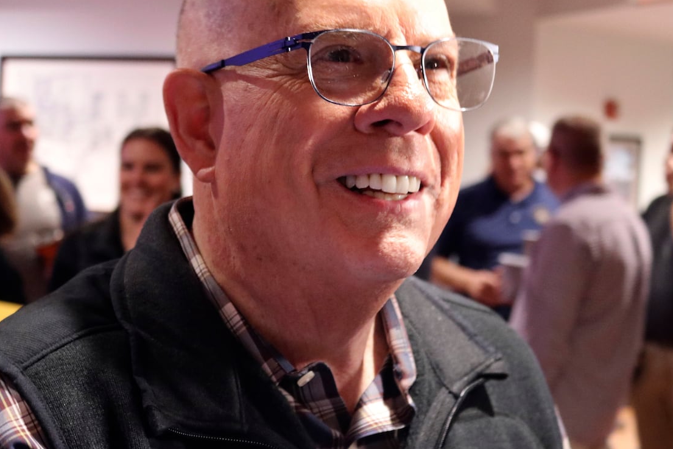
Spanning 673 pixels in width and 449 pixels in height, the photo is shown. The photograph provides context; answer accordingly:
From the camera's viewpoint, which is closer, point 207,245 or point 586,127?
point 207,245

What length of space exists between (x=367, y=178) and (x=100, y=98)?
3.87m

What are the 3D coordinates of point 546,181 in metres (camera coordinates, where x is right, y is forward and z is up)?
(0.85, 3.39, 0.17)

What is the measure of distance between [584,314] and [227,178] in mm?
2261

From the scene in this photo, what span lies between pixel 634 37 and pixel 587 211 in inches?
193

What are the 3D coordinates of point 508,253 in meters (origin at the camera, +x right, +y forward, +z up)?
(0.75, 3.64, -0.13)

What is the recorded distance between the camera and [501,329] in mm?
1255

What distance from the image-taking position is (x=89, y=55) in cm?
448

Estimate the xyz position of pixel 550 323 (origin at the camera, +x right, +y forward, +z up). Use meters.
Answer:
(0.75, 2.95, -0.35)

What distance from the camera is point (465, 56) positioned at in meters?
1.11

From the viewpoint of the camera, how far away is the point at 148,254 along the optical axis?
3.34 ft

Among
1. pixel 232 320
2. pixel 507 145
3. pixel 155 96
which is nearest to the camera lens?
pixel 232 320

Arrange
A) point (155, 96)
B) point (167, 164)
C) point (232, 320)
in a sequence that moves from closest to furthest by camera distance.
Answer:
1. point (232, 320)
2. point (167, 164)
3. point (155, 96)

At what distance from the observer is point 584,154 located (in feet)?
10.3

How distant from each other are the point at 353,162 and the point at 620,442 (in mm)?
4891

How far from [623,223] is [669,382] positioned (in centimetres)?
86

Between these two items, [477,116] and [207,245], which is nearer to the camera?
[207,245]

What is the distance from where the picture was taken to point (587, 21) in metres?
6.47

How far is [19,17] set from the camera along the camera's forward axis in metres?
4.38

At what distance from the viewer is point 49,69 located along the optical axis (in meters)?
4.50

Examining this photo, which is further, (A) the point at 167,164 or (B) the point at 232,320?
(A) the point at 167,164

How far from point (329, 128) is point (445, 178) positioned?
186mm

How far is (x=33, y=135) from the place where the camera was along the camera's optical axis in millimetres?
3729
